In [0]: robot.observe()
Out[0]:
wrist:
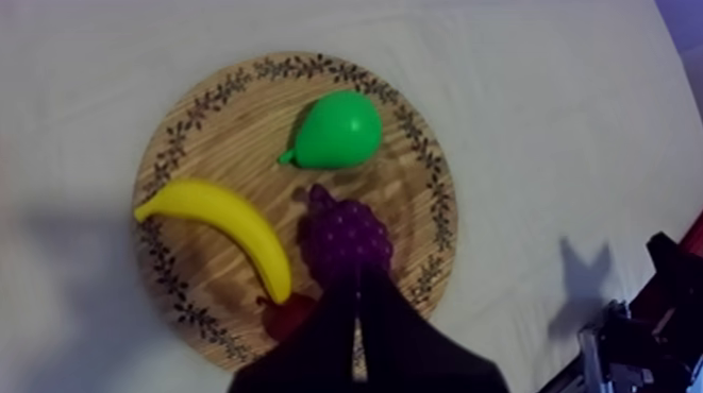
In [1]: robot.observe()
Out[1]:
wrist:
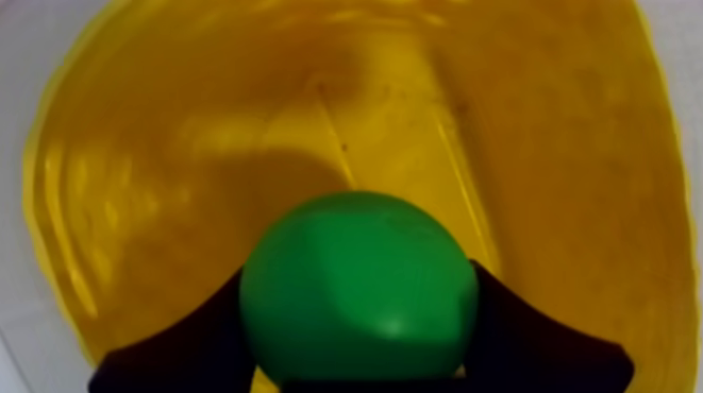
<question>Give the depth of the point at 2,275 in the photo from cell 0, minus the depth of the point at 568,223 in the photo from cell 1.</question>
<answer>14 cm</answer>
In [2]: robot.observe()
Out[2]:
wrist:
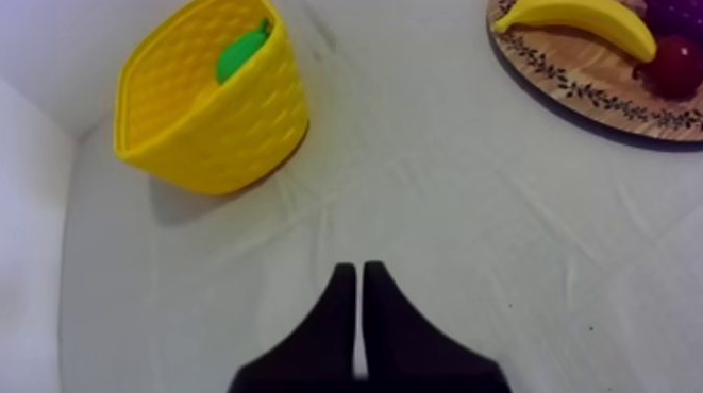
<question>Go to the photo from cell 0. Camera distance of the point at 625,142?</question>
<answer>60 cm</answer>
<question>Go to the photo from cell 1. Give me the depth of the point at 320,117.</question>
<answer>18 cm</answer>
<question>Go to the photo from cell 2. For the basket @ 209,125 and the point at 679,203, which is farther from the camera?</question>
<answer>the basket @ 209,125</answer>
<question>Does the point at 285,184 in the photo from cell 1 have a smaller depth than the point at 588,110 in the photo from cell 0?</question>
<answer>yep</answer>
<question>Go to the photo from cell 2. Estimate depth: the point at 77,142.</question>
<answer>66 cm</answer>
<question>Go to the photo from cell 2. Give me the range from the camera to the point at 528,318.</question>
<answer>25 cm</answer>
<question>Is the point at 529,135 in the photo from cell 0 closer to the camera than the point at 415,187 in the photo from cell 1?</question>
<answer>nope</answer>
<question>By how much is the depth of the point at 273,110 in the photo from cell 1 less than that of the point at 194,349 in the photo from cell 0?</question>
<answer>16 cm</answer>
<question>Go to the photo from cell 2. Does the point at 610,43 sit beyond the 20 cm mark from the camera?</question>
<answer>yep</answer>
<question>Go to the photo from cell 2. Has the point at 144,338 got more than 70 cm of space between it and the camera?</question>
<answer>nope</answer>
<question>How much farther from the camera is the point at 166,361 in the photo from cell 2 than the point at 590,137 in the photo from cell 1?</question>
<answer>23 cm</answer>
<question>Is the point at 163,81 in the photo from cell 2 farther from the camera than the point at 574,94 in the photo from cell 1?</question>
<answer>yep</answer>
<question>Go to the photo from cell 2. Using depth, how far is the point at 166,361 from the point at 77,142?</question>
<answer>53 cm</answer>
